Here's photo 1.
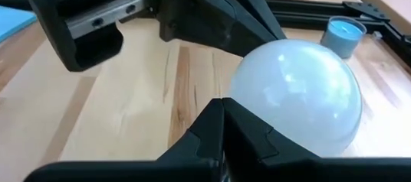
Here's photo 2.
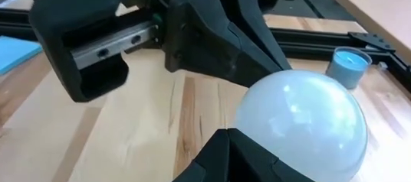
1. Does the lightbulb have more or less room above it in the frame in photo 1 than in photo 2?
less
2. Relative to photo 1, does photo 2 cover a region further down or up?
up
